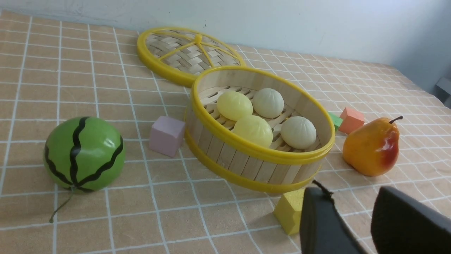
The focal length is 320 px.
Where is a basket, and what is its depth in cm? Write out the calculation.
Pixel: (276, 169)
Edges: (188, 104), (325, 155)
Size in pixels = √((325 − 188)² + (155 − 104)²) = 146 px
Real size ≈ 19.3 cm
Distance from the camera = focal length × real size / size in pixels = 320 × 19.3 / 146 = 42.3 cm
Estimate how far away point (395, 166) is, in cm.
55.1
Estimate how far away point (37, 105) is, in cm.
41.6
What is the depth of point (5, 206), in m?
0.296
